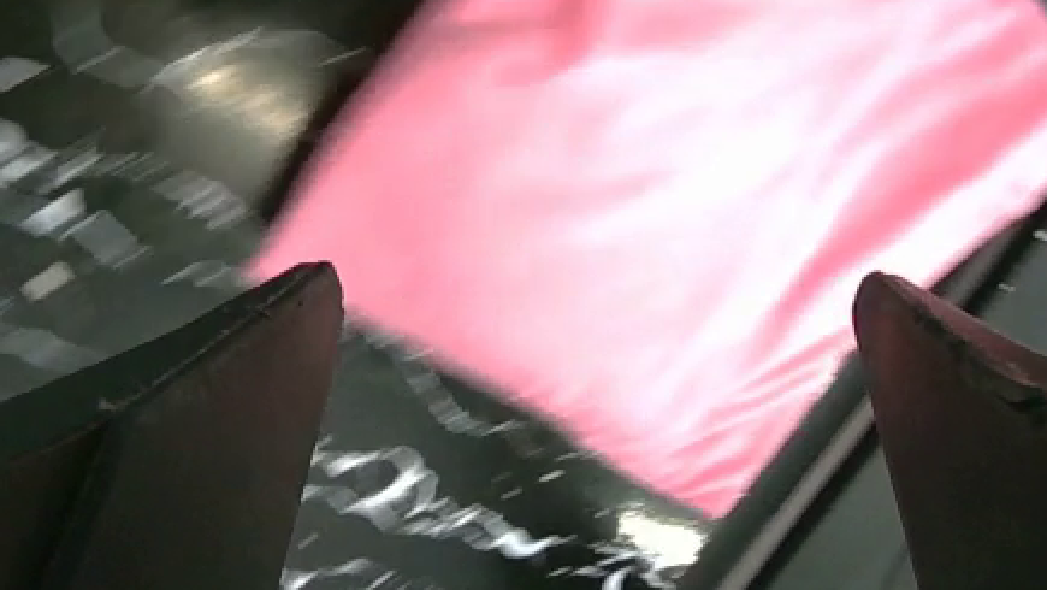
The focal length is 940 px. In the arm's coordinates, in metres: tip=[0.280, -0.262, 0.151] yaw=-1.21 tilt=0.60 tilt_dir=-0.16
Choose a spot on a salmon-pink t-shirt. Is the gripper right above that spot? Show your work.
Salmon-pink t-shirt: pixel (704, 138)
Going straight down, the gripper lands at: (474, 114)
Offset right in the picture ~ 0.065 m
Offset up in the picture ~ -0.013 m
Picture right, in the arm's axes = (cos(yaw), sin(yaw)) = (cos(-1.21), sin(-1.21)) = (0.353, -0.936)
Picture up, in the arm's axes = (-sin(yaw), cos(yaw)) = (0.936, 0.353)
Move = offset right * picture right + offset up * picture up = 0.065 * (0.353, -0.936) + (-0.013) * (0.936, 0.353) = (0.011, -0.065) m
Target = tip + move = (0.280, -0.262) + (0.011, -0.065) = (0.291, -0.327) m
Length of the move = sqrt(0.011**2 + (-0.065)**2) = 0.066 m
Lined up (within 0.02 m)? 0.066 >= 0.02, so no
